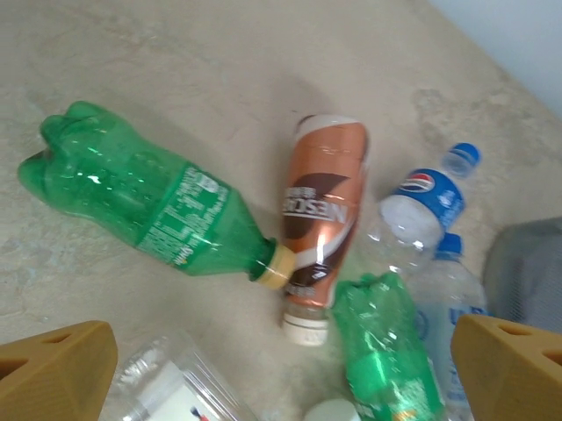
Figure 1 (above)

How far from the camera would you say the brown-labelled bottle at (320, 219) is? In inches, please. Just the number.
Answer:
9.1
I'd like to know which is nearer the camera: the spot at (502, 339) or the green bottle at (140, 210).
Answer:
spot at (502, 339)
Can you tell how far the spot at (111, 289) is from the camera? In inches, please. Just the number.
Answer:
8.4
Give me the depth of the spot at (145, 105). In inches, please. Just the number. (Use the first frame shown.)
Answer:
9.6
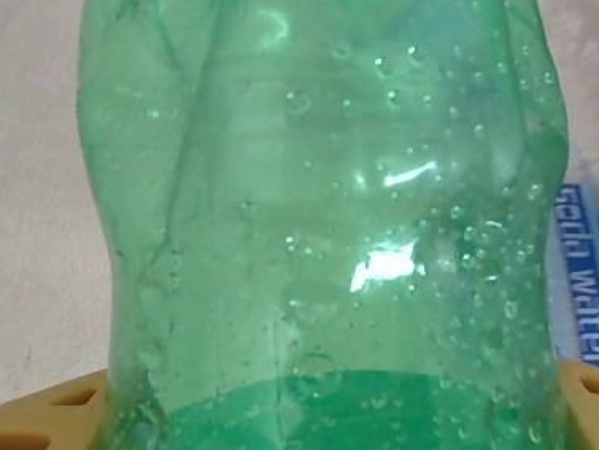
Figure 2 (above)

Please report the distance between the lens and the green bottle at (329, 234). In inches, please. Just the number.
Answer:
2.7
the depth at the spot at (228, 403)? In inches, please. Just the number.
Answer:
2.6
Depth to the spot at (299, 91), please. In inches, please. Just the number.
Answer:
2.8
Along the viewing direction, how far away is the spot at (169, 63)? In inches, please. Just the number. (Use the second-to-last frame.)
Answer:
10.1
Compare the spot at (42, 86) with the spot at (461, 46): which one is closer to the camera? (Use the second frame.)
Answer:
spot at (461, 46)
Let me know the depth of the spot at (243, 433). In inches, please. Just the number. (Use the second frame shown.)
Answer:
2.5
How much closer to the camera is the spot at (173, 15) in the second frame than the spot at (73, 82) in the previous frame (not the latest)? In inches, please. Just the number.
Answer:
5.9
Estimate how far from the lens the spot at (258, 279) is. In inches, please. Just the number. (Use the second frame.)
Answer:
2.6
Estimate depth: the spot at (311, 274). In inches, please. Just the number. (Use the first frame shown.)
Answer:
9.3
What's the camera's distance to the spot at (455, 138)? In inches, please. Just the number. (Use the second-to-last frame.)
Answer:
15.7
